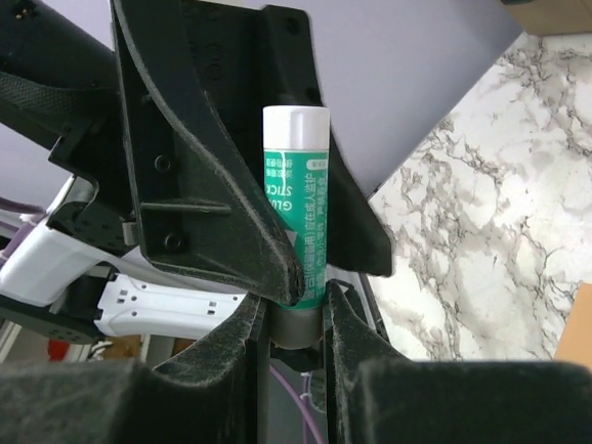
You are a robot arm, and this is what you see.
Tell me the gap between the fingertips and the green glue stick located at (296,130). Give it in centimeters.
6.3 cm

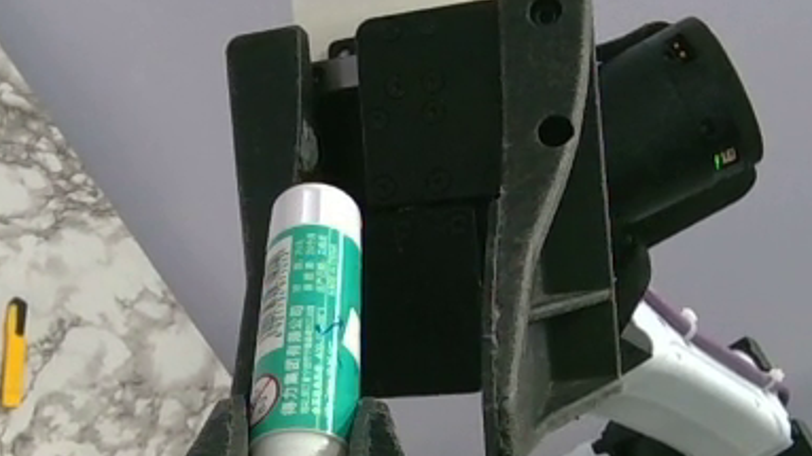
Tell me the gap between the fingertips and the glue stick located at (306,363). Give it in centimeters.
1.3 cm

